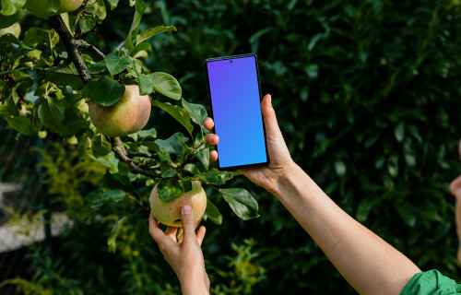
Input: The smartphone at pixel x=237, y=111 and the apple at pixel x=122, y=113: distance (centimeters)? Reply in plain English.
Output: As the crow flies, the smartphone at pixel x=237, y=111 to the apple at pixel x=122, y=113 is 20.7 cm.
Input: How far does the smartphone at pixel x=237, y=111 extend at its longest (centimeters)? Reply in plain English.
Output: Judging from the image, the smartphone at pixel x=237, y=111 is about 16.4 cm long.
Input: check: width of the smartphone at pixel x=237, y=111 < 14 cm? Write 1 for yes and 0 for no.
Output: 1
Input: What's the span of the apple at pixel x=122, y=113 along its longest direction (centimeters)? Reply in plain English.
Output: End to end, the apple at pixel x=122, y=113 spans about 7.5 cm.
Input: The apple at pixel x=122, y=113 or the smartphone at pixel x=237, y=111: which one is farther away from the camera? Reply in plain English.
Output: When the apple at pixel x=122, y=113 and the smartphone at pixel x=237, y=111 are compared by camera distance, the farther is the smartphone.
